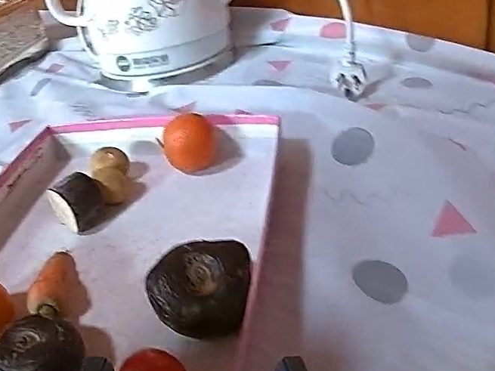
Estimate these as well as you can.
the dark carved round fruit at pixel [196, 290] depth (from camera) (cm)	20.1
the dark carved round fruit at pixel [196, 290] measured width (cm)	4.5
